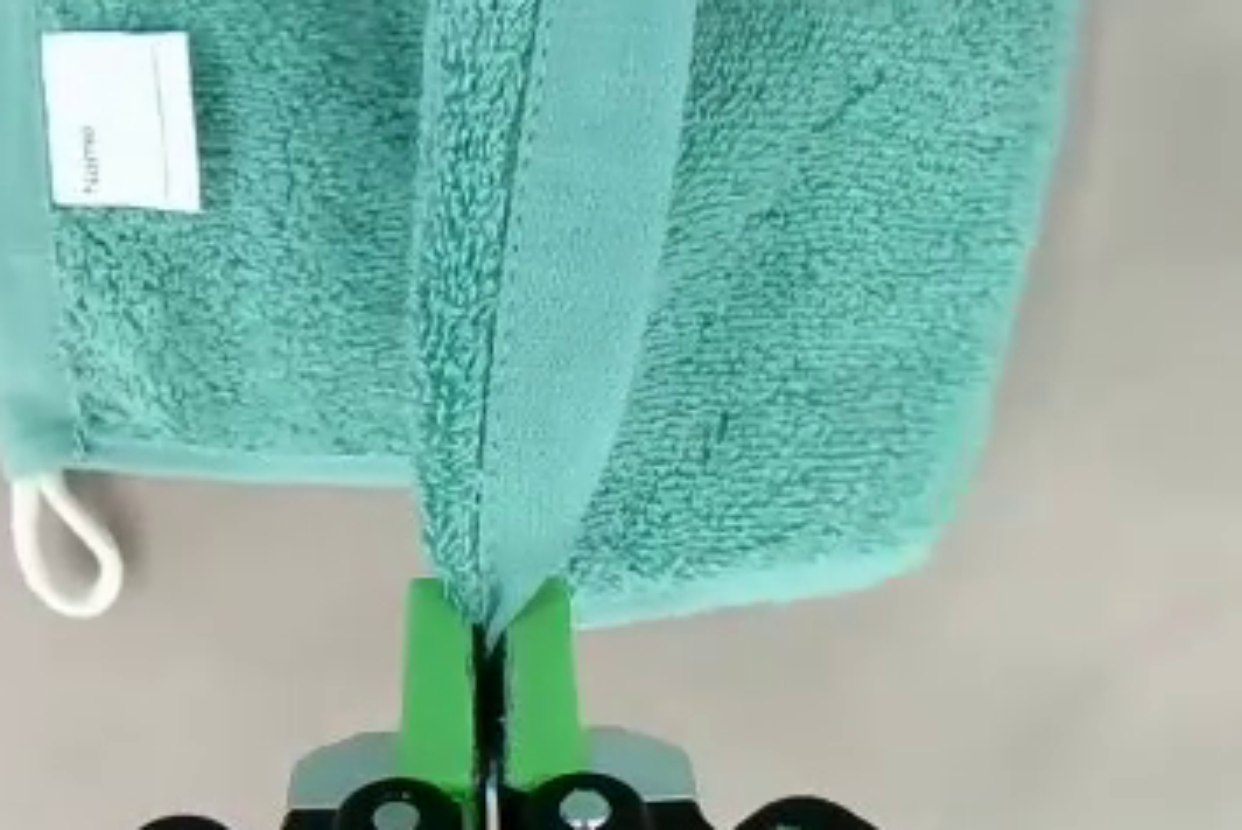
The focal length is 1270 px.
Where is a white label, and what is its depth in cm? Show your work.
Pixel: (117, 120)
Edges: (122, 33), (122, 208)
Span in the image = 208 − 33 = 175 px
Physical span ≈ 3.1 cm
Depth = focal length × physical span ÷ span in the image = 1270 × 3.1 ÷ 175 = 22.5 cm
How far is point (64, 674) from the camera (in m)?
0.259
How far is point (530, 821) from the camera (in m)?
0.103
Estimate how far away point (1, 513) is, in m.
0.245
